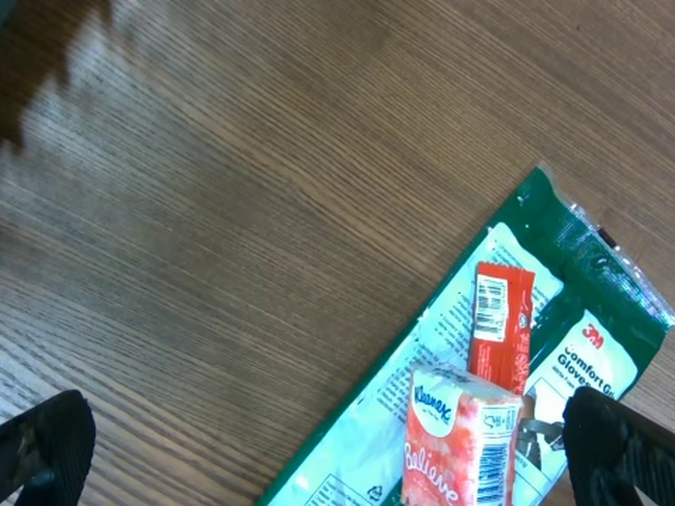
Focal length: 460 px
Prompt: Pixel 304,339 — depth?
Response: About 0.236 metres.

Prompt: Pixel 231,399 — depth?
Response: About 0.229 metres.

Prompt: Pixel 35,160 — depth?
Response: About 0.207 metres.

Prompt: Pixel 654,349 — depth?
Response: About 0.278 metres.

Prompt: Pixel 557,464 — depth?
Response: About 0.254 metres.

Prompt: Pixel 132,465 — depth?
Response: About 0.220 metres.

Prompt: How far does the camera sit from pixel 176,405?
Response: About 0.223 metres.

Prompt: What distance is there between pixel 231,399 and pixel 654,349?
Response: About 0.252 metres.

